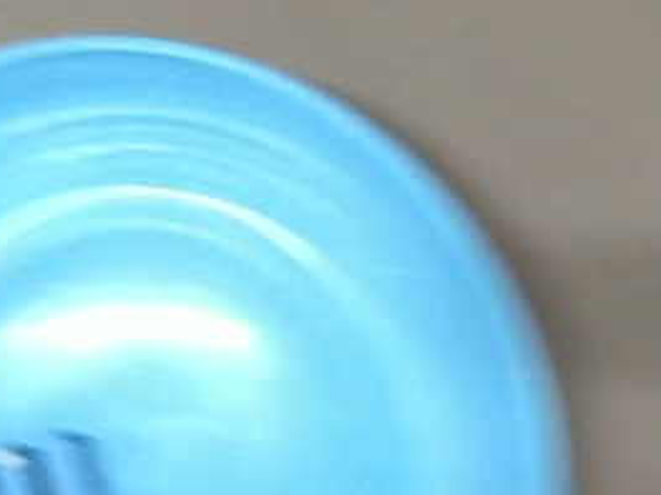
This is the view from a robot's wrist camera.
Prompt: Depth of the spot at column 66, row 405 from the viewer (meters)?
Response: I'd say 0.231 m.

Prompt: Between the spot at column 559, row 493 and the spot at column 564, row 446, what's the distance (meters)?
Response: Roughly 0.012 m in a straight line.

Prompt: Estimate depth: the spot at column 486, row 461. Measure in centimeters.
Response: The depth is 20.8 cm.

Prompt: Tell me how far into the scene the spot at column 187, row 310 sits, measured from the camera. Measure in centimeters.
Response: That's 22.7 cm.

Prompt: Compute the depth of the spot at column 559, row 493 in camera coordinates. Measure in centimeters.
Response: Somewhere near 21.1 cm.

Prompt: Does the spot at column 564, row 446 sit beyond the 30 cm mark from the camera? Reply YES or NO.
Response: NO.

